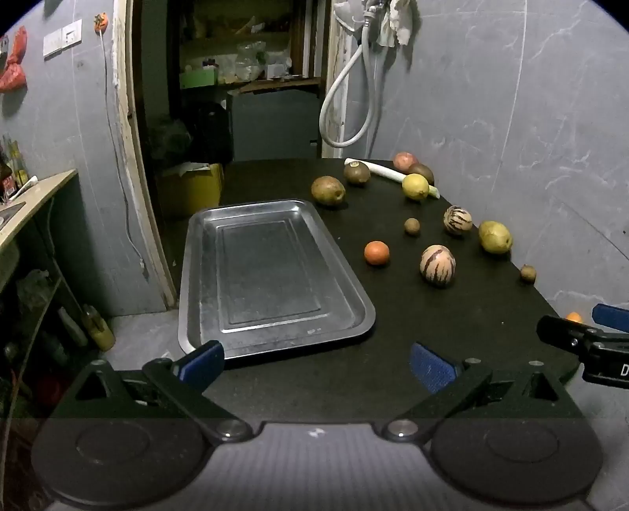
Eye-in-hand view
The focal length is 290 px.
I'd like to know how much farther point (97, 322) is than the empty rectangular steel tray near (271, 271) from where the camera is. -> about 610 mm
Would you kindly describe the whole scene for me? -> A dark table stands in a room with grey marbled walls, holding a metal tray on the left and a scattering of fruit- and vegetable-like items on the right. Parts of a black gripper with blue pads show at the bottom and right edges. Behind the table, a doorway opens onto a cluttered area with shelves, and a wooden counter is partly visible on the left.
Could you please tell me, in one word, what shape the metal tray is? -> Rectangular
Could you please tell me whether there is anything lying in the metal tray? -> No, it's empty.
